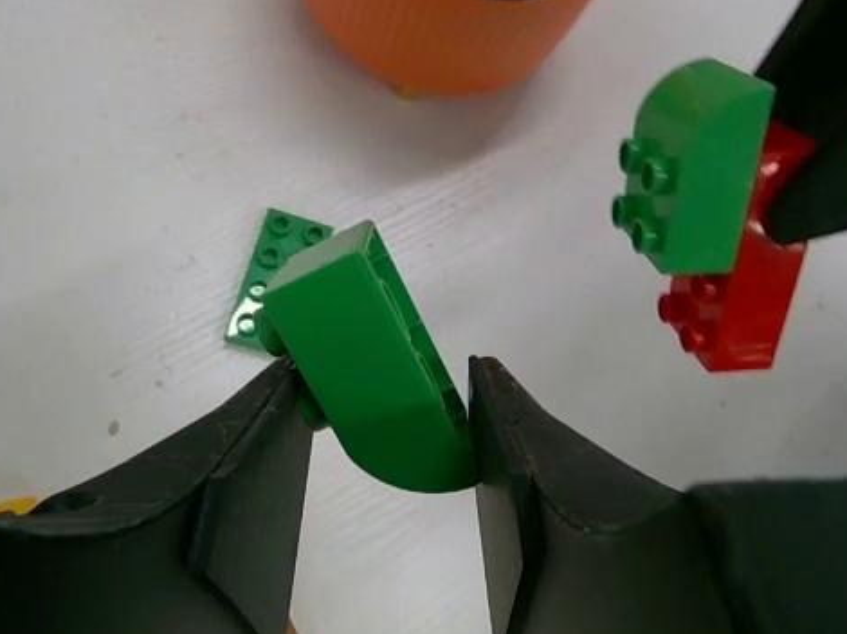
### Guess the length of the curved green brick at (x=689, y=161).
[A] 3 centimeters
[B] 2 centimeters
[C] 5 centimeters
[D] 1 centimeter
C

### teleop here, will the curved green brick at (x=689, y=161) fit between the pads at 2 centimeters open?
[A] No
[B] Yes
A

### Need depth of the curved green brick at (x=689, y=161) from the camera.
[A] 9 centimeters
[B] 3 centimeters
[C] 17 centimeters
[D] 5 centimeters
C

